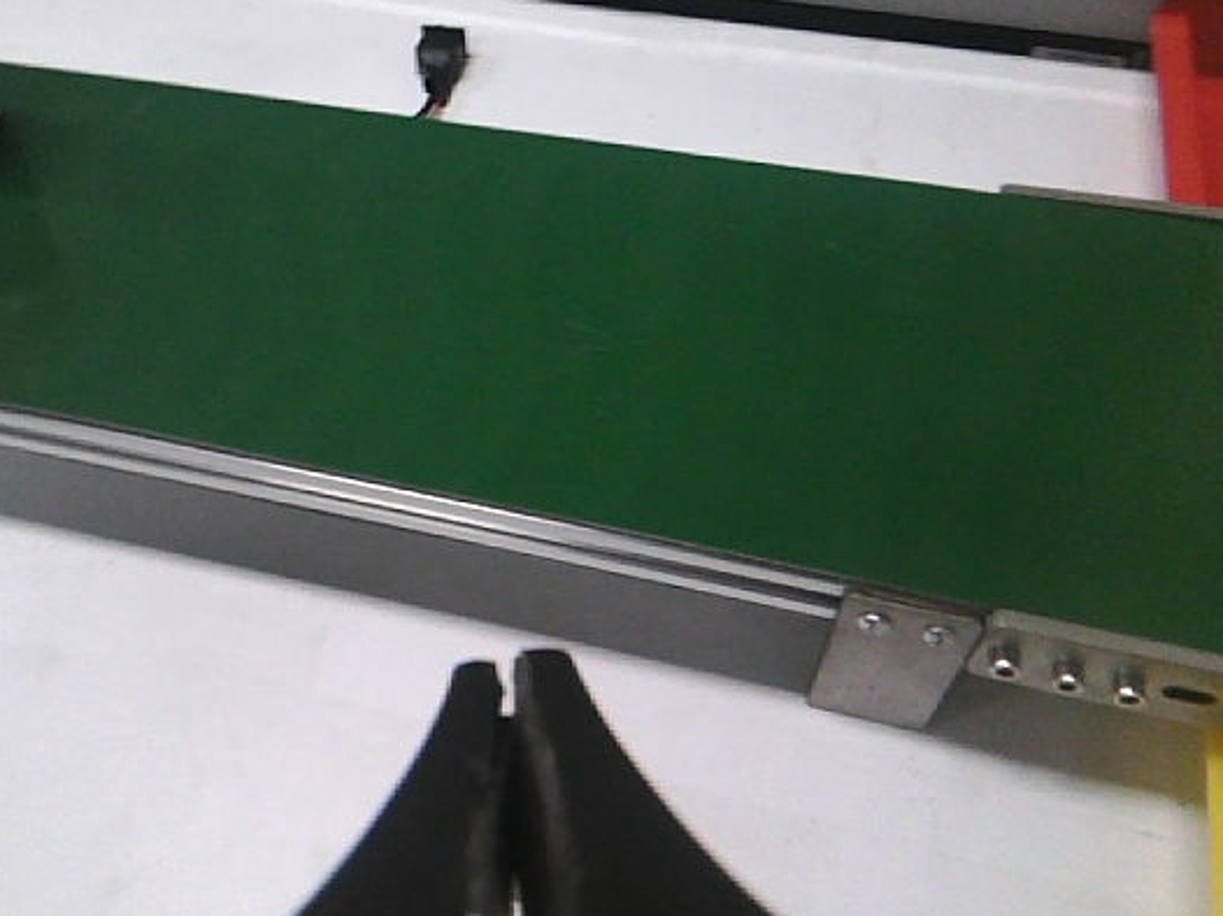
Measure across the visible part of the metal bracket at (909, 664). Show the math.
Actual span ≈ 3.3 cm
Edge pixels: (829, 644), (955, 676)
Apparent span = √((955 − 829)² + (676 − 644)²) = 130 px
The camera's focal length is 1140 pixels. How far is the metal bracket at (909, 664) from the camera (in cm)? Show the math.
Distance = focal length × actual span / apparent span = 1140 × 3.3 / 130 = 28.9 cm
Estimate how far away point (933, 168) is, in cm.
46.8
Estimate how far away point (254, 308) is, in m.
0.349
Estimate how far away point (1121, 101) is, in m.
0.485
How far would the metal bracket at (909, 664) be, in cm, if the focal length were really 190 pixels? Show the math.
Distance = focal length × actual span / apparent span = 190 × 3.3 / 130 = 4.8 cm
